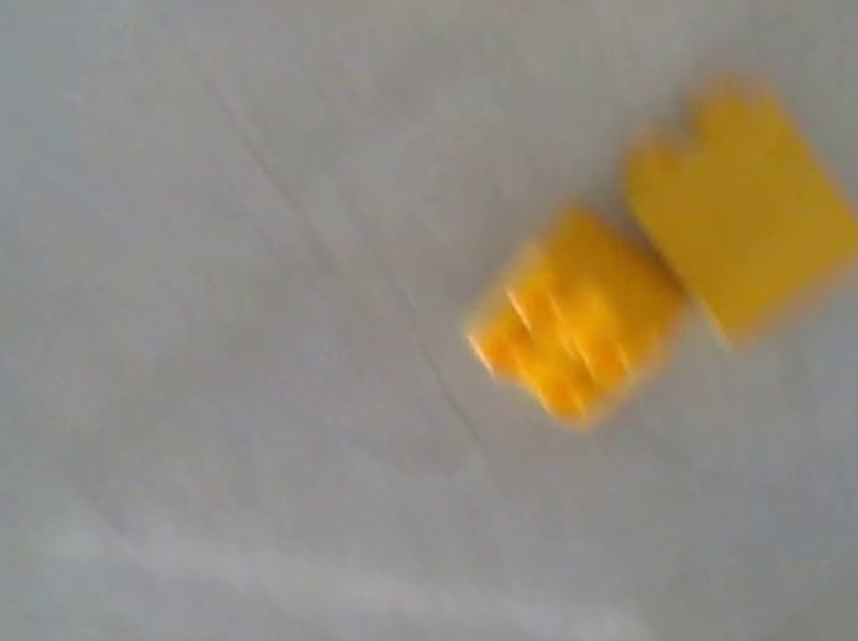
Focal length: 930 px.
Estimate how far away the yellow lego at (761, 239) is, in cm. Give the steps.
Physical size ≈ 3.8 cm
Edges: (692, 136), (802, 299)
Size in the image = sqrt((802 - 692)^2 + (299 - 136)^2) = 197 px
Distance = focal length * physical size / size in the image = 930 * 3.8 / 197 = 17.9 cm
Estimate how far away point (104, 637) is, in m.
0.254
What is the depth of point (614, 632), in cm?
22.4
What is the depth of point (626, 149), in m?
0.191
